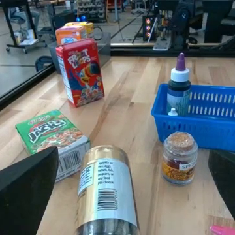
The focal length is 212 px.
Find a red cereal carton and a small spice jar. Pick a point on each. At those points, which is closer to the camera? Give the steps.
Red cereal carton: pixel (80, 70), depth ~ 48.0 cm
Small spice jar: pixel (180, 158), depth ~ 27.8 cm
Compare the depths: 27.8 < 48.0
Closer: small spice jar
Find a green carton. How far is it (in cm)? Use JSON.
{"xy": [51, 133], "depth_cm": 35.0}
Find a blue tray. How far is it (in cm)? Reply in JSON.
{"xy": [211, 113], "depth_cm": 42.8}
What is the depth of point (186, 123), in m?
0.332
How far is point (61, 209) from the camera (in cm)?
28.3
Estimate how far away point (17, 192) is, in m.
0.070
